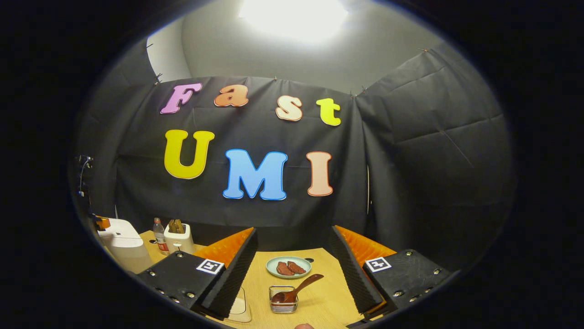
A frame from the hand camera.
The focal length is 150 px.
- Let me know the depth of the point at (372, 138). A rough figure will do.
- Its depth is about 1012 millimetres.
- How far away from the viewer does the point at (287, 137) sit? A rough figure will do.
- The camera is 946 millimetres from the point at (287, 137).
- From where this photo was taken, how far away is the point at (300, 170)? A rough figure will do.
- Approximately 906 millimetres.
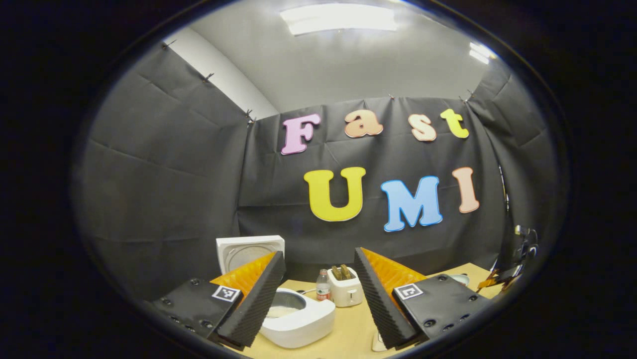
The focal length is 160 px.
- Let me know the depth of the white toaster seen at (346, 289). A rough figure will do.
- Its depth is about 505 millimetres.
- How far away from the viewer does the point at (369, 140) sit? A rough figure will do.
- The camera is 916 millimetres from the point at (369, 140).
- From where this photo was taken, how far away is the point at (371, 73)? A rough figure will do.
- Approximately 1787 millimetres.
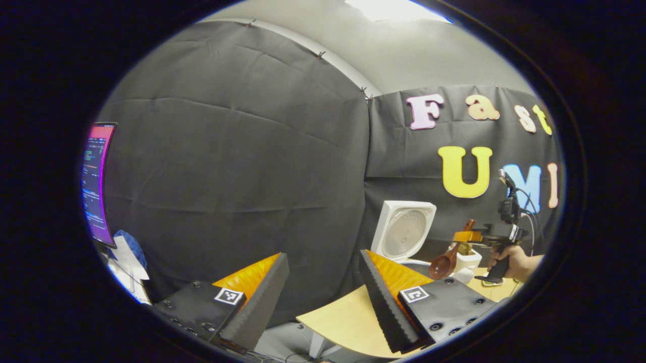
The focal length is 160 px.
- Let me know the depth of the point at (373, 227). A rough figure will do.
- Its depth is about 1034 millimetres.
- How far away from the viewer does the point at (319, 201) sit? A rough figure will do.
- The camera is 853 millimetres from the point at (319, 201).
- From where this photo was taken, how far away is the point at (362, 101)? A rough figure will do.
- Approximately 1245 millimetres.
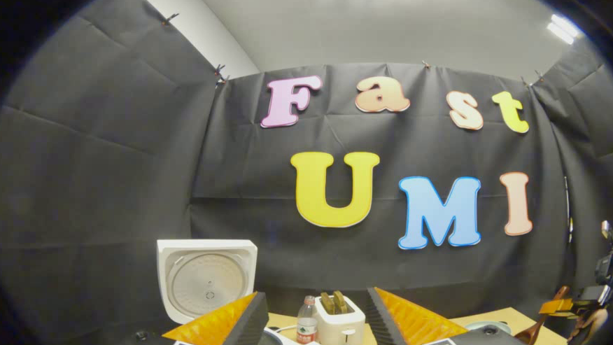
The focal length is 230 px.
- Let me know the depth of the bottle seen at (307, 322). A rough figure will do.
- Its depth is about 545 millimetres.
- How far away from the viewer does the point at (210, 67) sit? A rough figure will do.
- The camera is 1237 millimetres from the point at (210, 67).
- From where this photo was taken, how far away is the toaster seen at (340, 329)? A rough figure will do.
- Approximately 479 millimetres.
